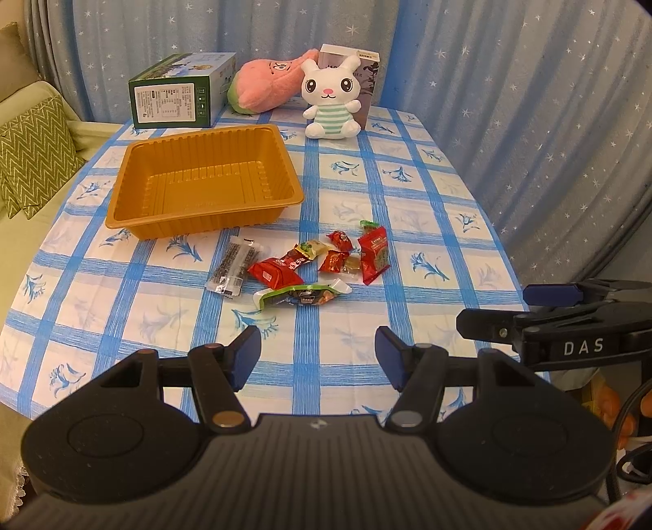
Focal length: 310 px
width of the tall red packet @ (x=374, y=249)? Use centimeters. Somewhere near 3.7 cm.
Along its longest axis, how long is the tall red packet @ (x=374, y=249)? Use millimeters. I'd say 64 mm.
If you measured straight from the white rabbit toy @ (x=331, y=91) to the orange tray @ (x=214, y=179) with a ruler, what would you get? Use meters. Roughly 0.293 m.
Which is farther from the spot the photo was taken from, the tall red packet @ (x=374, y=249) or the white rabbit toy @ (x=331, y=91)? The white rabbit toy is further away.
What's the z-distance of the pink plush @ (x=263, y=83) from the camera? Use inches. About 23.5 in.
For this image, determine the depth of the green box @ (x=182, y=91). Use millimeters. About 534 mm from the camera.
